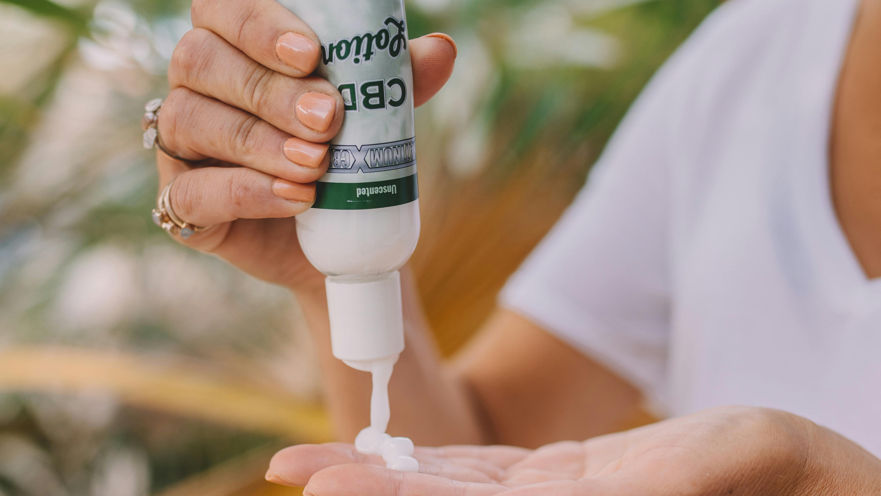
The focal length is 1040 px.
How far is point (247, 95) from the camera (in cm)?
28.8
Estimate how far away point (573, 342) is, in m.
0.442
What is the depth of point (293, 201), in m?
0.289
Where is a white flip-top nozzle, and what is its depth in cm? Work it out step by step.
Position in the image: (365, 318)
Edges: (362, 276), (369, 371)
Span in pixels = sqrt((369 - 362)^2 + (371 - 276)^2) = 95 px
Actual span ≈ 2.8 cm
Distance from the camera = focal length * actual span / span in pixels = 1040 * 2.8 / 95 = 30.7 cm
